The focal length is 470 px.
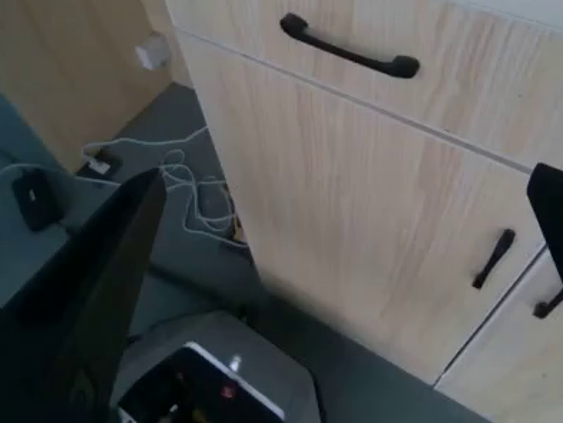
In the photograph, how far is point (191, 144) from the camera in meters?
1.368

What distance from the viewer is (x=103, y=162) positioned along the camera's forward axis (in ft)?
4.569

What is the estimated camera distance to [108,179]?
1371 mm

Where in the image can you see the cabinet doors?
[390,215]

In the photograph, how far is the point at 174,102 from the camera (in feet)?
4.746

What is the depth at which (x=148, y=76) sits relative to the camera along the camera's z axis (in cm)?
154.8

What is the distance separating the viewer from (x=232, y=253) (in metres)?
1.165
